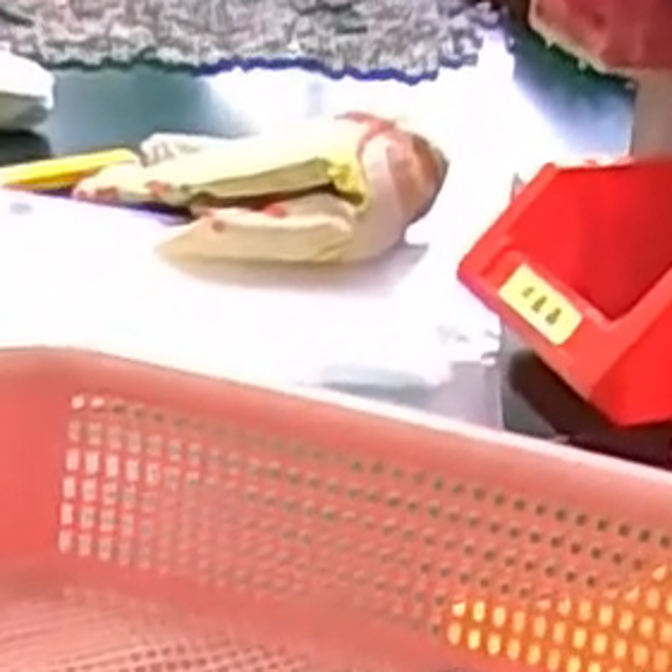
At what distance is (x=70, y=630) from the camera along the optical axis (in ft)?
1.507

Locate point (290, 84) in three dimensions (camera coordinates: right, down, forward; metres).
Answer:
(-0.030, -0.172, 1.097)

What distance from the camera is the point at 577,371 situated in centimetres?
61.0

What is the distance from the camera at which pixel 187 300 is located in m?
0.721

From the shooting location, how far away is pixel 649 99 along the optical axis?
0.701 metres

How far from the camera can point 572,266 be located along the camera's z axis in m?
0.702

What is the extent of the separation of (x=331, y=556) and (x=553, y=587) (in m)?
0.067

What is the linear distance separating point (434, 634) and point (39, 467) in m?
0.127

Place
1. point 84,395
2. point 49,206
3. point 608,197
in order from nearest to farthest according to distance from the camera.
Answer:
point 84,395
point 608,197
point 49,206

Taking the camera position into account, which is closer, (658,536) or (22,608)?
(658,536)

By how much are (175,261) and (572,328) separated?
0.612ft

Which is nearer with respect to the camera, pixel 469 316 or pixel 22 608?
pixel 22 608

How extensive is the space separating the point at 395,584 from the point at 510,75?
0.860 metres

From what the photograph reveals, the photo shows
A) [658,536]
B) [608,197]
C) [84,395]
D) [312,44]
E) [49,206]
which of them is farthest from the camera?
[312,44]

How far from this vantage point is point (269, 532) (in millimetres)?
463

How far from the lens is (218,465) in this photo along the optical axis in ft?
1.517

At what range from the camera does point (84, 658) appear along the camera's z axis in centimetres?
44.9

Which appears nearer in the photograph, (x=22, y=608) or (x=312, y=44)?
(x=22, y=608)

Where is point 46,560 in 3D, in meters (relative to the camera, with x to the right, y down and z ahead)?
(-0.087, 0.068, 0.481)

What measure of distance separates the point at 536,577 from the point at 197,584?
10.3 centimetres

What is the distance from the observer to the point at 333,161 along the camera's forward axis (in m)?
0.691

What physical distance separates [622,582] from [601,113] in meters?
0.807

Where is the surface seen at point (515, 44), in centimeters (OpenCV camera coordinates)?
(14.3, -23.1, 124.9)
